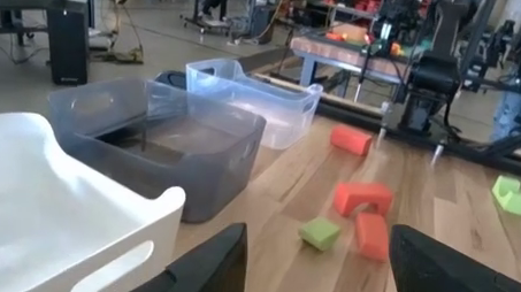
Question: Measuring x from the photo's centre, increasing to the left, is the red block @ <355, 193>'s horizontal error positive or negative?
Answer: negative

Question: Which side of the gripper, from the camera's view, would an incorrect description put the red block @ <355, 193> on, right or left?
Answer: left

